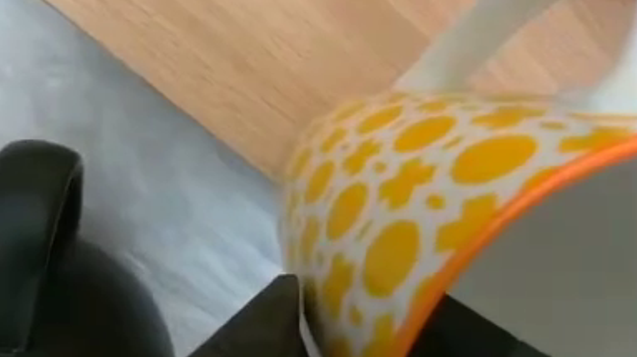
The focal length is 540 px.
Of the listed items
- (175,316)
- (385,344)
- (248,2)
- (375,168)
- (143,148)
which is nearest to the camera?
(385,344)

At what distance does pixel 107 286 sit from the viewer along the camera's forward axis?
0.488 feet

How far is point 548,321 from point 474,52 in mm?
68

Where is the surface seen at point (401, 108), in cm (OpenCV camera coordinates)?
(1.8, -1.5, 11.8)

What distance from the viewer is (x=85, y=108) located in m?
0.19

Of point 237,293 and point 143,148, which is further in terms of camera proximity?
point 237,293

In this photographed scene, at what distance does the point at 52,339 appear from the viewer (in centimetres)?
12.0

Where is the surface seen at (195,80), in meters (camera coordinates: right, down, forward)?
(-0.035, -0.028, 0.152)

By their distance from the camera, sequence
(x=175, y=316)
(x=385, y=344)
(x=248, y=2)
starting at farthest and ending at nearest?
(x=175, y=316), (x=248, y=2), (x=385, y=344)

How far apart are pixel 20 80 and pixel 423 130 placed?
0.480ft

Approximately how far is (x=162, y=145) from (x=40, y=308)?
9.0 centimetres

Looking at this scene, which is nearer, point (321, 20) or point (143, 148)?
point (321, 20)

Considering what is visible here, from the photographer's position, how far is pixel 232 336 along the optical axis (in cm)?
7.4

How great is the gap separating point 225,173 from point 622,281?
0.14m

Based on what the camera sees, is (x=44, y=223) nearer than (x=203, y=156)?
Yes

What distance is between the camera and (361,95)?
0.17 meters

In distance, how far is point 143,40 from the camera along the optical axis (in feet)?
0.47

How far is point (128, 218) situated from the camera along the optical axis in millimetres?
206

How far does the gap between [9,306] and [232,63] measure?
0.09 metres

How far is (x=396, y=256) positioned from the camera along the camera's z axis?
83mm

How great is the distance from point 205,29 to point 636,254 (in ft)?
0.39

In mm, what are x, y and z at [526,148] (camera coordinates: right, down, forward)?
(31, -4, 82)

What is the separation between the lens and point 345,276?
91 millimetres
